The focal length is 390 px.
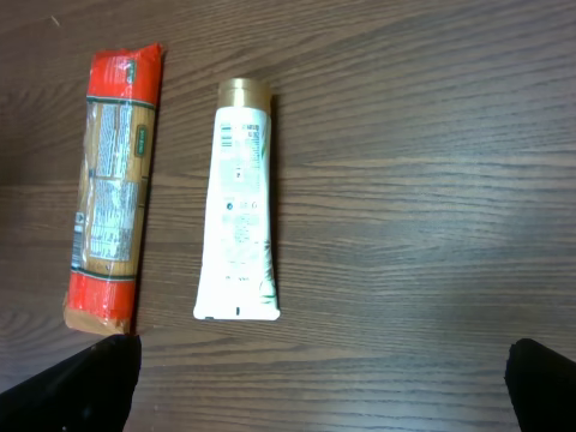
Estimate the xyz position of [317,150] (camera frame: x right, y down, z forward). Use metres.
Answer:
(0.027, -0.059, 0.352)

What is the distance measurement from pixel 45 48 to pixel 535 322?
2.049ft

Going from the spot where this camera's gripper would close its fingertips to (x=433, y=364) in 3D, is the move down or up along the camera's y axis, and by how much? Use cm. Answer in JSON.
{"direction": "down", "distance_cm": 8.4}

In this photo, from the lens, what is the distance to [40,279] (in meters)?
0.508

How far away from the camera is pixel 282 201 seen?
1.197 feet

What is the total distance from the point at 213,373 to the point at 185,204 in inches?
6.77

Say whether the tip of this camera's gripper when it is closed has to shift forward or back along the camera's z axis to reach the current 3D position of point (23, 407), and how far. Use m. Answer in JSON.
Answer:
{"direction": "back", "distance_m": 0.030}

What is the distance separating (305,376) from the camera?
34.8 cm

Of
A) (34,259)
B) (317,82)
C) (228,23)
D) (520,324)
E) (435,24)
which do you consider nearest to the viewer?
(520,324)

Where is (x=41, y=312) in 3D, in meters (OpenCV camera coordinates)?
(-0.301, 0.119, 0.505)

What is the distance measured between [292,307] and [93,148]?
10.49 inches

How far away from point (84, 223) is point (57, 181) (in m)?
0.111

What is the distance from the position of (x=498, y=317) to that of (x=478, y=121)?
0.152 meters

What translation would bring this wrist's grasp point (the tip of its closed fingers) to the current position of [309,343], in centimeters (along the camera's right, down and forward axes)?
(1.1, 8.0, 25.4)

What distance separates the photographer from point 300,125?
36.0cm

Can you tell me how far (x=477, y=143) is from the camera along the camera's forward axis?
29.3 cm

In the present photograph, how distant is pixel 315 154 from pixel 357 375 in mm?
196

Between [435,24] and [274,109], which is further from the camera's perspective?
[274,109]

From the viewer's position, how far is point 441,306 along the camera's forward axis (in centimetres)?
30.0

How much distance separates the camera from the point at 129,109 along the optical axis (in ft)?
1.351

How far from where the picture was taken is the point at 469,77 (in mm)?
297

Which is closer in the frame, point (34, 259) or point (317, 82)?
point (317, 82)

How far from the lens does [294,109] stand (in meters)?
0.363

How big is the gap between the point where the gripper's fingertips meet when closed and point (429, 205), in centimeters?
24.1

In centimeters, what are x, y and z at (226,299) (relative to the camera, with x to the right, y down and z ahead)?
(-5.4, 7.4, 35.4)

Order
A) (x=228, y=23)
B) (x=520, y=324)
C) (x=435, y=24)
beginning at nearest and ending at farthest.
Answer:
(x=520, y=324) → (x=435, y=24) → (x=228, y=23)
